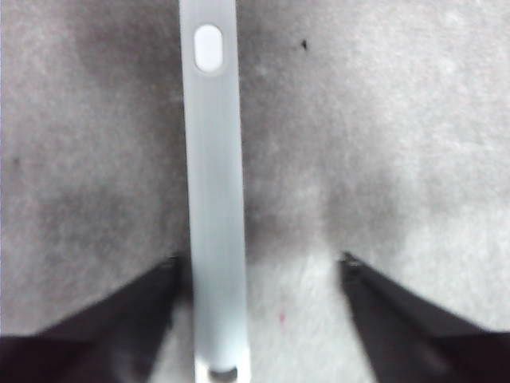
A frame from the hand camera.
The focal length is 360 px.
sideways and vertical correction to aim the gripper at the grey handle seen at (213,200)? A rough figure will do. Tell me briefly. Roughly 2 centimeters to the left and 3 centimeters up.
